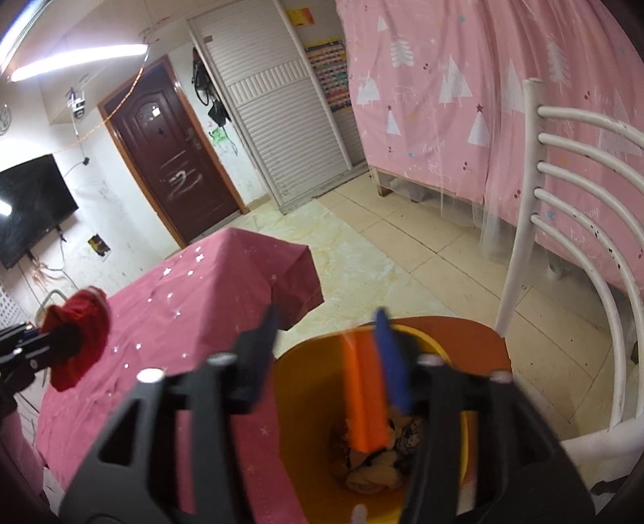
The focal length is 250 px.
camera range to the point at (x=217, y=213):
2.58 m
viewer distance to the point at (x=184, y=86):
1.74 m
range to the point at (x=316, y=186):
2.19 m
